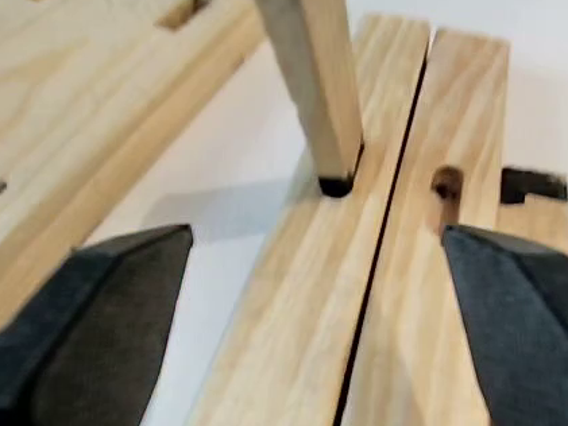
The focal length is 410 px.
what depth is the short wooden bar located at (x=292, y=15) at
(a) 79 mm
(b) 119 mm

a

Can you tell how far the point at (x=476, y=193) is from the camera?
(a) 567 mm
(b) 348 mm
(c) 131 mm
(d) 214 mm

c

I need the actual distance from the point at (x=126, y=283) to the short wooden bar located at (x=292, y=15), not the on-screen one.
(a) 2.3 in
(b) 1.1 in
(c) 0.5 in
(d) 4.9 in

a

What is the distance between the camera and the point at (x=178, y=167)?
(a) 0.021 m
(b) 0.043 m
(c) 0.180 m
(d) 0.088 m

c

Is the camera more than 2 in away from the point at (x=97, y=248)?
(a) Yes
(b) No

a

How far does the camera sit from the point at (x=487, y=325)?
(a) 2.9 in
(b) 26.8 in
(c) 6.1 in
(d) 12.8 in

a

